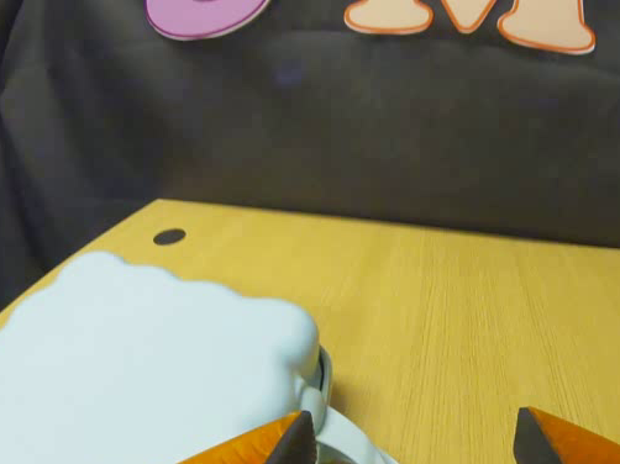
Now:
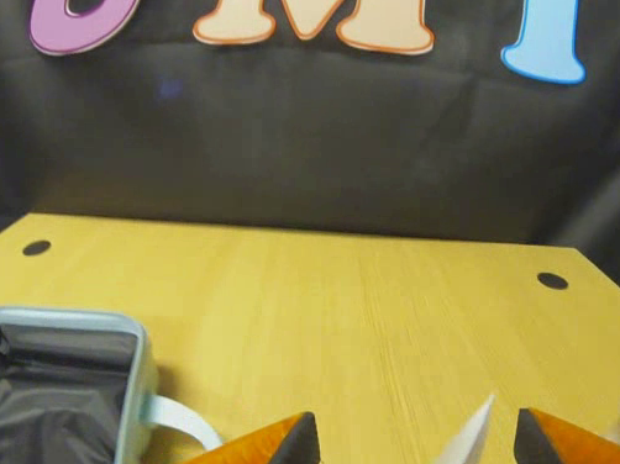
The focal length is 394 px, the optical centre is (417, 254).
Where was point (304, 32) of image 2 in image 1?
[464, 25]
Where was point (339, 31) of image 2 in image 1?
[499, 26]
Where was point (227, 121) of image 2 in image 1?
[384, 114]
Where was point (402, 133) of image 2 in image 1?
[565, 135]
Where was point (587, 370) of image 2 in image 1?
out of view
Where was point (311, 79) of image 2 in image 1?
[471, 74]
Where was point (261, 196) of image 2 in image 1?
[417, 193]
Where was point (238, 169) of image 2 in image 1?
[395, 164]
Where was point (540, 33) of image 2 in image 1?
out of view
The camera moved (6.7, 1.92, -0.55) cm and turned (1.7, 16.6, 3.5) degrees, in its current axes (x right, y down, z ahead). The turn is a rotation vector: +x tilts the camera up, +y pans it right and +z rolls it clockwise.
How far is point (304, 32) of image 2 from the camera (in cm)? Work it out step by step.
In image 1: (464, 25)
Lens distortion: too large to triangulate
Estimated depth: about 44.6 cm
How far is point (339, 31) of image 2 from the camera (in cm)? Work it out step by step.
In image 1: (499, 26)
Lens distortion: too large to triangulate
Estimated depth: about 45.7 cm
